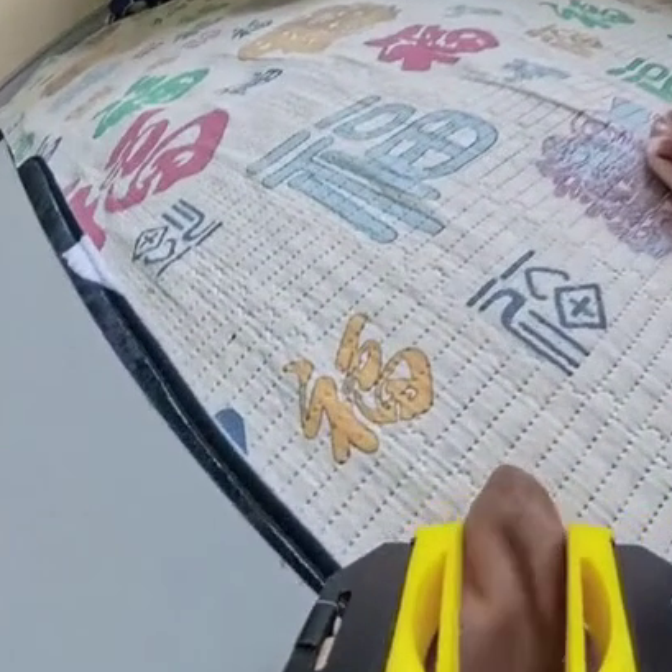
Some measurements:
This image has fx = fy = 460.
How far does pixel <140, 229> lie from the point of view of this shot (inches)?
around 16.9 inches

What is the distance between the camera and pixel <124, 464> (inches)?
around 10.9 inches

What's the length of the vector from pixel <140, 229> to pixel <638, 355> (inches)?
around 16.3 inches

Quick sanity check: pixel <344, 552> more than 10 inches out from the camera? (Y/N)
N

